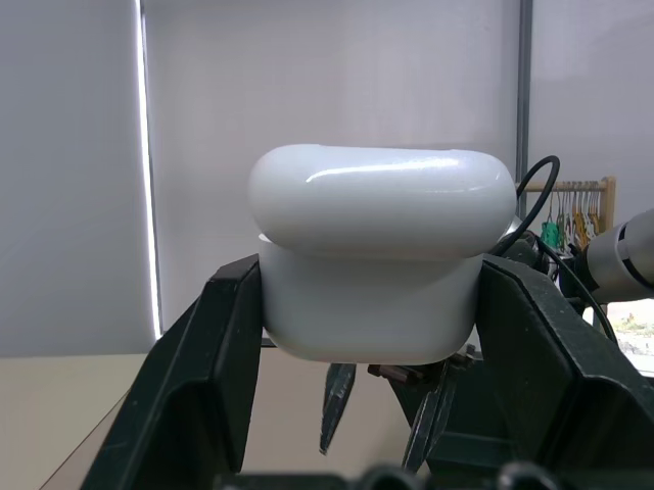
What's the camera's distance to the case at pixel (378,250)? About 3.1 inches from the camera.
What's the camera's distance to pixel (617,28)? About 37.1 inches from the camera.
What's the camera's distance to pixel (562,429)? About 2.5 inches from the camera.
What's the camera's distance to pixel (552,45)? About 38.6 inches from the camera.
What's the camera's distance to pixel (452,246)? About 3.0 inches from the camera.
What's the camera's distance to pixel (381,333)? About 3.6 inches from the camera.
